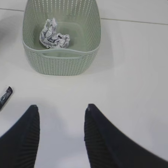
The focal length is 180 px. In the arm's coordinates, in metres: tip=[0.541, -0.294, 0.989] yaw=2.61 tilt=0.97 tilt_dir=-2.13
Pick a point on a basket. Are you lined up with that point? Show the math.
Basket: at (62, 61)
Where the gripper would land if lowered vertically: (54, 153)
Offset right in the picture ≈ 0.013 m
Offset up in the picture ≈ 0.147 m
Picture right, in the arm's axes = (cos(yaw), sin(yaw)) = (cos(2.61), sin(2.61)) = (-0.862, 0.507)
Picture up, in the arm's axes = (-sin(yaw), cos(yaw)) = (-0.507, -0.862)
Move = offset right * picture right + offset up * picture up = 0.013 * (-0.862, 0.507) + 0.147 * (-0.507, -0.862) = (-0.086, -0.120) m
Target = tip + move = (0.541, -0.294) + (-0.086, -0.120) = (0.455, -0.414) m
Length of the move = sqrt((-0.086)^2 + (-0.120)^2) = 0.148 m
Lined up (within 0.02 m)? 0.148 >= 0.02, so no
